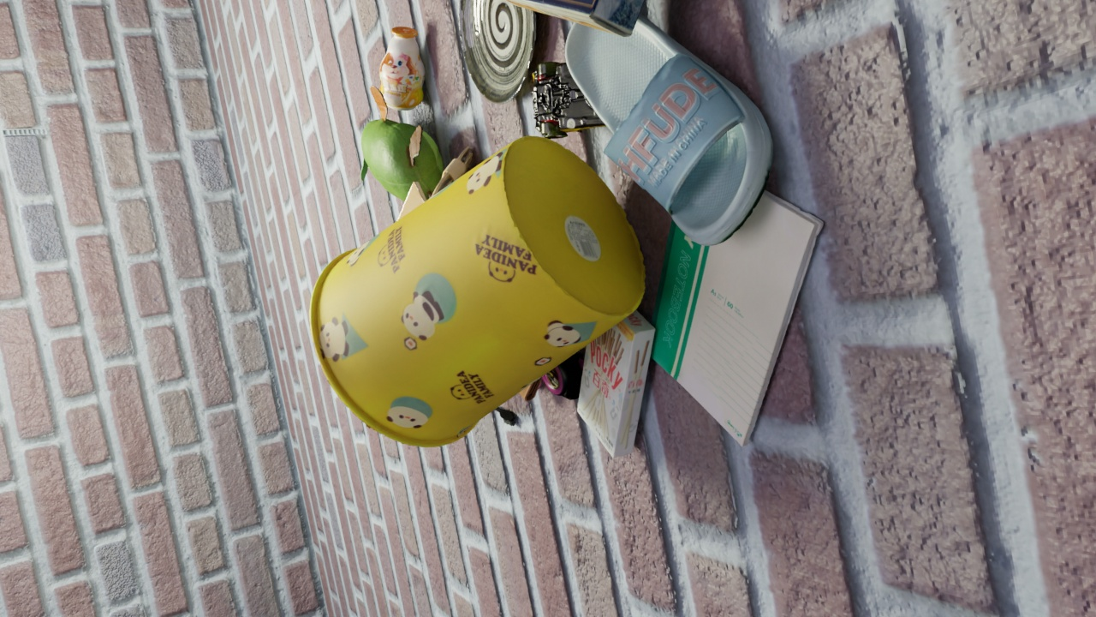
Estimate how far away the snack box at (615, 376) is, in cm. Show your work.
Edges: (638, 312), (612, 457)
Actual size ≈ 15.0 cm
Apparent size = sqrt((638 - 612)^2 + (457 - 312)^2) = 147 px
Focal length ≈ 790 px
Depth = focal length * actual size / apparent size = 790 * 15.0 / 147 = 80.6 cm
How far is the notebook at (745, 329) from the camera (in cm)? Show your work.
Edges: (769, 192), (698, 402)
Actual size ≈ 18.7 cm
Apparent size = sqrt((769 - 698)^2 + (402 - 192)^2) = 222 px
Depth = focal length * actual size / apparent size = 790 * 18.7 / 222 = 66.5 cm
